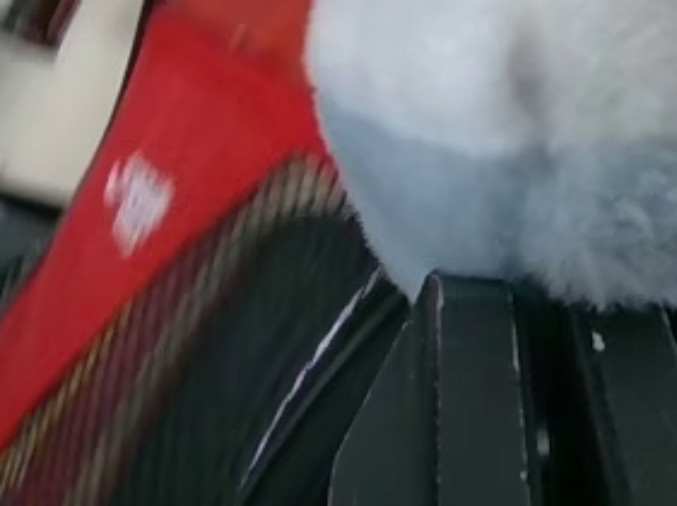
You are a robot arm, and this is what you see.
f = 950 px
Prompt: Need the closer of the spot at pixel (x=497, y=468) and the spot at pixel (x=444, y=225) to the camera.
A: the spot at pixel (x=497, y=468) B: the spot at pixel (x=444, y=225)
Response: A

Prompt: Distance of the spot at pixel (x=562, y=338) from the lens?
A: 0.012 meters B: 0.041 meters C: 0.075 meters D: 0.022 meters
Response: C

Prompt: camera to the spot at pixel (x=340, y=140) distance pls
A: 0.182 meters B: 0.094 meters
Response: B

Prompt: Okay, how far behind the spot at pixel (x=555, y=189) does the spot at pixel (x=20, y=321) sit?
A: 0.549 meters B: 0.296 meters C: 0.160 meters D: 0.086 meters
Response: C

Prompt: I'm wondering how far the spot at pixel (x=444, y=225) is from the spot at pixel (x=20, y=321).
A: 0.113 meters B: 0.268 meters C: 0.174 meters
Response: C

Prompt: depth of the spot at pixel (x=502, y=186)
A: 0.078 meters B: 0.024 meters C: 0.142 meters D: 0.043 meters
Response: A

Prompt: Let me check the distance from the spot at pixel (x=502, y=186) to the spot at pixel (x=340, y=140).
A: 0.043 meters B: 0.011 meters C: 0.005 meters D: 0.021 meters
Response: D

